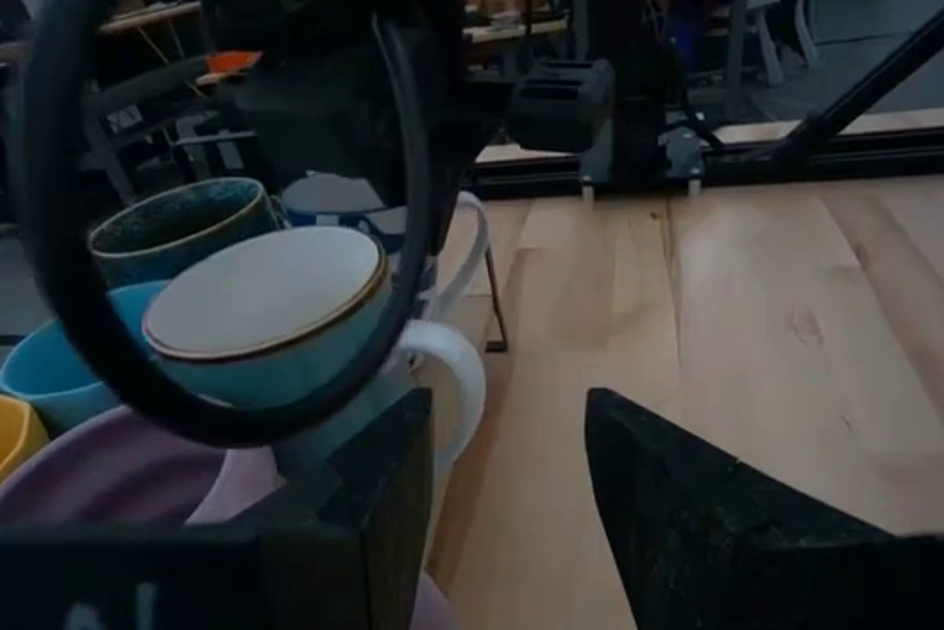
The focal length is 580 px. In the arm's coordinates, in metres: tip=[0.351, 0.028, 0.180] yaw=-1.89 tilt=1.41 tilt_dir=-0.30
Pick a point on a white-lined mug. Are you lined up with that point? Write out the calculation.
White-lined mug: pixel (269, 301)
Spot straight below the gripper: below the image
Error right in the image ≈ -0.084 m
Error up in the image ≈ 0.098 m
Image right, in the arm's axes = (cos(yaw), sin(yaw)) = (cos(-1.89), sin(-1.89)) = (-0.314, -0.949)
Image up, in the arm's axes = (-sin(yaw), cos(yaw)) = (0.949, -0.314)
Move = error right × image right + error up × image up = -0.084 × (-0.314, -0.949) + 0.098 × (0.949, -0.314) = (0.119, 0.049) m
Target = tip + move = (0.351, 0.028) + (0.119, 0.049) = (0.470, 0.077) m
Distance to move = √(0.119² + 0.049²) = 0.129 m
Lined up (within 0.02 m)? 0.129 ≥ 0.02, so no
